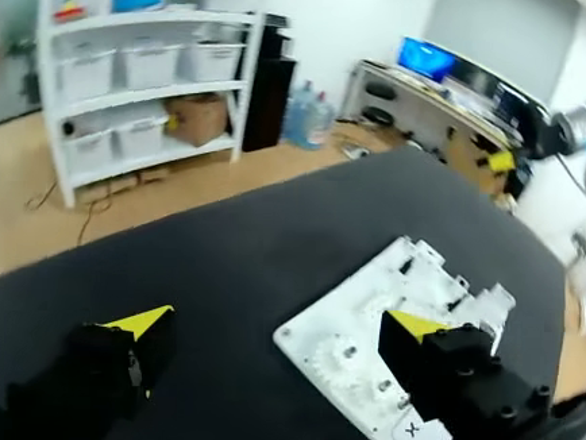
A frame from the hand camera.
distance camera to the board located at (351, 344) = 26.3 centimetres.
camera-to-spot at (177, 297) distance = 29.8 centimetres.
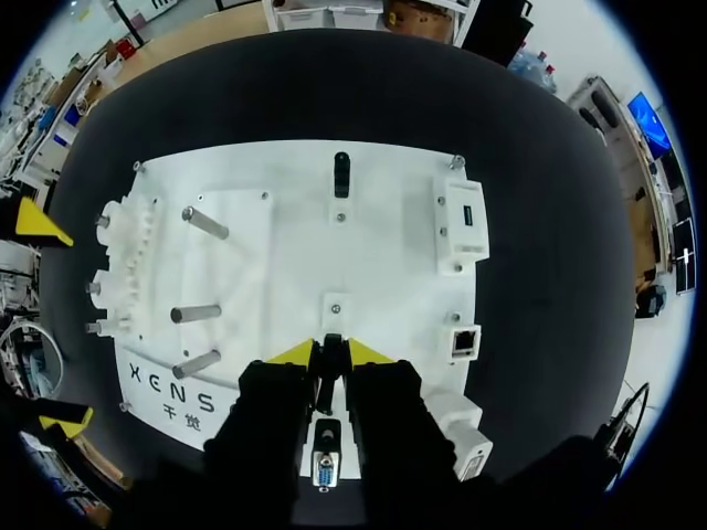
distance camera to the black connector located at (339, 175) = 11.1 centimetres.
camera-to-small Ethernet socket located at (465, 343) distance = 11.7 centimetres.
